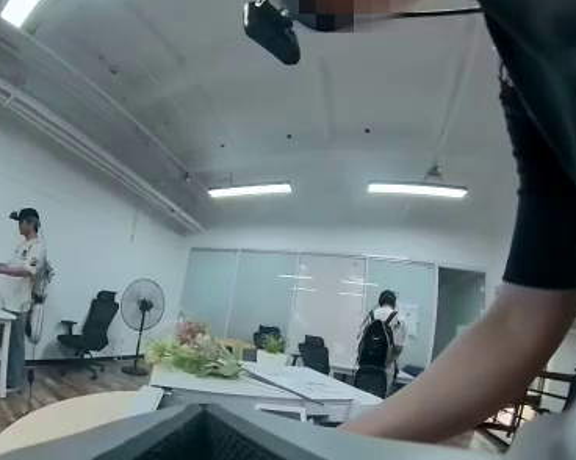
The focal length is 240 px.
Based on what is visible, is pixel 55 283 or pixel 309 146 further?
pixel 309 146

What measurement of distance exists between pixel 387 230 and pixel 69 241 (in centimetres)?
504.0

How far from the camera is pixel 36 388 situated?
42.03 inches

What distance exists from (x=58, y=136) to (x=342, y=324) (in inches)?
187.21

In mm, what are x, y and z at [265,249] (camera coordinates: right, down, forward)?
(-422, 365, 4576)

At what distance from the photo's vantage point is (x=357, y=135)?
366.3 centimetres

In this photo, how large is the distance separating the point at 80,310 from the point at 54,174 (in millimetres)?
1955

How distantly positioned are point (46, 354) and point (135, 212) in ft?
8.872

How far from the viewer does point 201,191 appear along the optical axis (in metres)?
4.826

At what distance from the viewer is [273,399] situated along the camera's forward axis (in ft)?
1.003

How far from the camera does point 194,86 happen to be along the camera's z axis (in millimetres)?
2925

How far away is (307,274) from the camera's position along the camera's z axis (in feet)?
13.947

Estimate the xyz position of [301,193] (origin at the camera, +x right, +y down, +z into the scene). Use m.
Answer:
(0.269, -0.728, 4.950)

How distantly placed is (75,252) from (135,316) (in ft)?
4.245

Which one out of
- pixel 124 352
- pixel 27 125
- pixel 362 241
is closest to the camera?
pixel 27 125

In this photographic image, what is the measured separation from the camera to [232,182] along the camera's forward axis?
474.1 centimetres

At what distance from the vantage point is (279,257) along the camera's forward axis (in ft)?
14.659

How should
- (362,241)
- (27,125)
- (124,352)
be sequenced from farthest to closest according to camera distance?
(362,241) → (124,352) → (27,125)

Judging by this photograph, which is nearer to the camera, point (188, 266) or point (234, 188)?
point (234, 188)

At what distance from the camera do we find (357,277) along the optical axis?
13.450 ft

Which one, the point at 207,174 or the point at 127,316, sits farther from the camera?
the point at 207,174

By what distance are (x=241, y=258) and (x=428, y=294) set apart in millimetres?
3354

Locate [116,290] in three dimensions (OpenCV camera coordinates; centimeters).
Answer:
(-264.4, 84.4, 294.6)
